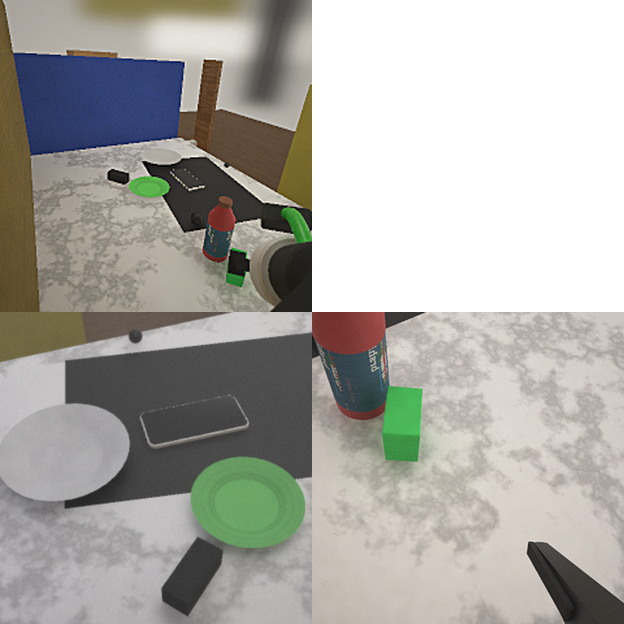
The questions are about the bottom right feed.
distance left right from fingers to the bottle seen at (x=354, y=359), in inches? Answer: left 2.1
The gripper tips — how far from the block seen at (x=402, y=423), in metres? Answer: 0.187
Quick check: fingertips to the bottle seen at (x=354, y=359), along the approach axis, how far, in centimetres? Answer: 18.8
